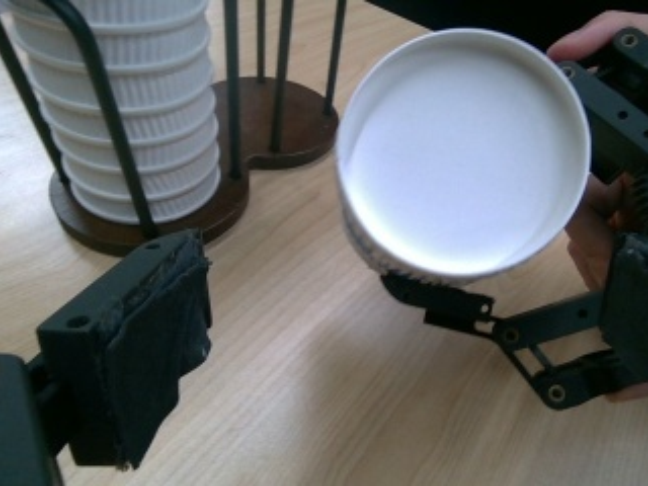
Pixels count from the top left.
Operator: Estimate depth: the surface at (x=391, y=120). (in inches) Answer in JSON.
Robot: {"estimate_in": 4.1}
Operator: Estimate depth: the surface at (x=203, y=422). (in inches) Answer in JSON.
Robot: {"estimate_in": 7.2}
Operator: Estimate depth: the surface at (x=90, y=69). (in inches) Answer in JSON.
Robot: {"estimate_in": 6.5}
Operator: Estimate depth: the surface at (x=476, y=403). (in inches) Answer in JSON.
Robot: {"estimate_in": 7.8}
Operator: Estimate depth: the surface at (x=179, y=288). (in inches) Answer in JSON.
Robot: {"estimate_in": 3.4}
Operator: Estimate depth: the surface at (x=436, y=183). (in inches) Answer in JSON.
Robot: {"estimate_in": 4.1}
